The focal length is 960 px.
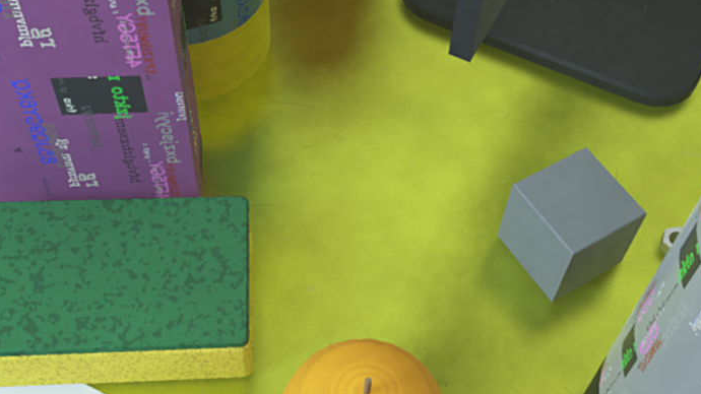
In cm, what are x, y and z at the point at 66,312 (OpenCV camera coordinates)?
(-11.0, 4.5, 37.5)

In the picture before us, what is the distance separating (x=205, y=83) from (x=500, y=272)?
0.171 meters

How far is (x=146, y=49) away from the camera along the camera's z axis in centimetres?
35.3

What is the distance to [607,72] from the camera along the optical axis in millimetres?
493

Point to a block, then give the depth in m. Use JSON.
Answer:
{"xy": [569, 222], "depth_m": 0.400}

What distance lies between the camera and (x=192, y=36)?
1.465 feet

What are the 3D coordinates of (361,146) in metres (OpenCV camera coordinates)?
(0.005, -0.025, 0.471)

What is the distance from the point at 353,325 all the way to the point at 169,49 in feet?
0.466

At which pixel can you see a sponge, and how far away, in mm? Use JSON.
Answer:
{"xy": [113, 291], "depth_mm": 381}

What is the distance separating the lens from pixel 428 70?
502mm

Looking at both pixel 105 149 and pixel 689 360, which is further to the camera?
pixel 105 149

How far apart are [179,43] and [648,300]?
0.197 meters

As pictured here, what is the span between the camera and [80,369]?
0.381 metres

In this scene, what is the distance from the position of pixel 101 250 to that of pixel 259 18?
5.78 inches

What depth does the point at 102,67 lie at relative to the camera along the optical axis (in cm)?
35.9

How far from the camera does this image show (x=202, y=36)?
1.471ft

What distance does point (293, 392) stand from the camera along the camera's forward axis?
34.6 centimetres
